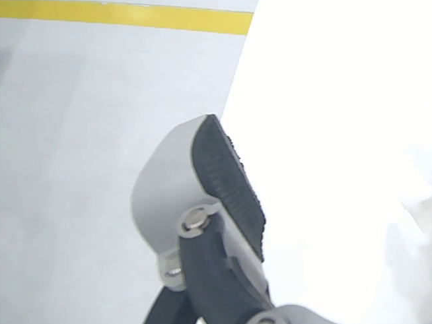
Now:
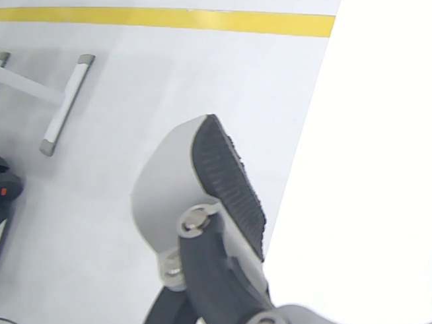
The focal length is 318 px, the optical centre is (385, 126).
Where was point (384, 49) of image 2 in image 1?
[298, 63]
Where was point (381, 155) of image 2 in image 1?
[294, 167]
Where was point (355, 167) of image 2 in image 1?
[269, 179]
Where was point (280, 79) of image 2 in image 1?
[207, 80]
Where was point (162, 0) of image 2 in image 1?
out of view
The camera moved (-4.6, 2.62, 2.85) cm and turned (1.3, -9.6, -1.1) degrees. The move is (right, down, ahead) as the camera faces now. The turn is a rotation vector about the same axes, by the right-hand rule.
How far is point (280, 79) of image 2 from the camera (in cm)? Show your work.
Match in image 1: (207, 80)
Lens distortion: small
Without the rotation = (207, 80) rotated by (-1.3, 9.6, 1.1) degrees = (273, 88)
Parallax in y = 88 - 79 = 9 px, too small to triangulate
Depth by eye: about 119.2 cm
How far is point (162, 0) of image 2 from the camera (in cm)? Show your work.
Match in image 1: out of view, so can't triangulate
Depth by eye: about 142.4 cm
